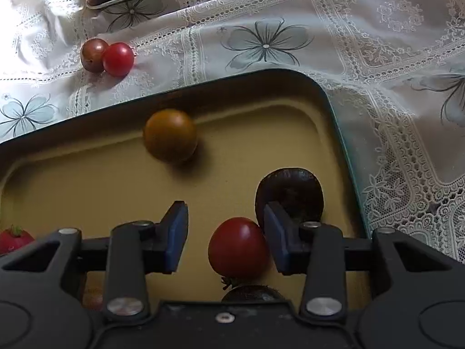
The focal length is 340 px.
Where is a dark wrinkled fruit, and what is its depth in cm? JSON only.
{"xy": [288, 194], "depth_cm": 18.5}
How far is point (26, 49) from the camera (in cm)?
38.8
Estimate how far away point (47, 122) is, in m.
0.316
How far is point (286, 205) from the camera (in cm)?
18.5
